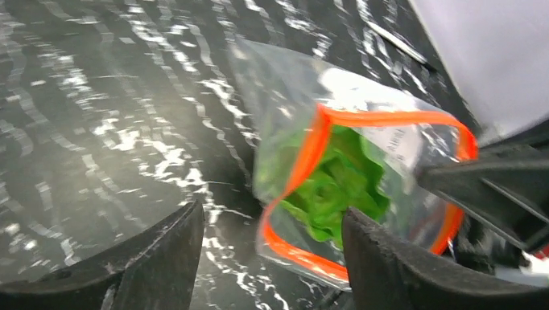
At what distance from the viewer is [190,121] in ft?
1.368

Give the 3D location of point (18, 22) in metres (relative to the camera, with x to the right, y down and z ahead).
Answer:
(-0.258, -0.134, 0.351)

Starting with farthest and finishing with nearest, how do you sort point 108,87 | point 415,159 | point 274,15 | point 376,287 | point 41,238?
point 274,15, point 108,87, point 41,238, point 415,159, point 376,287

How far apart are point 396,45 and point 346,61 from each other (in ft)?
0.375

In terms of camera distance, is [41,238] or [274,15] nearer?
[41,238]

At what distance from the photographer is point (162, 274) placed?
98 millimetres

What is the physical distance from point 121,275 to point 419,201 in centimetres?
21.3

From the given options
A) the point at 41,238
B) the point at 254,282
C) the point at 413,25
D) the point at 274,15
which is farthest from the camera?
the point at 413,25

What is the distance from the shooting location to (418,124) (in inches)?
8.38

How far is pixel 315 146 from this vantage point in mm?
201

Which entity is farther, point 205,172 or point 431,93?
point 431,93

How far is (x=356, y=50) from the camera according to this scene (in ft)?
1.787

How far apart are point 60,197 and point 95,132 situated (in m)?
0.074

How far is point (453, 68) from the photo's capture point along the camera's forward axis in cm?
64.2

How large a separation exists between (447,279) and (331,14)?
52.1cm

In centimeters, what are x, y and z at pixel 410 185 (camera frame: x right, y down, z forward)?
(9.3, 2.1, 23.6)

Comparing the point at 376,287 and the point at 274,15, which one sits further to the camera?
the point at 274,15

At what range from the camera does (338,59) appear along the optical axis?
0.528m

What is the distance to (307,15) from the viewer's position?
0.511 m

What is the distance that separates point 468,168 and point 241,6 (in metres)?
0.364

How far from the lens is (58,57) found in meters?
0.363

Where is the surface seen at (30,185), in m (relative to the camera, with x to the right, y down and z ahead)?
(-0.239, 0.030, 0.339)
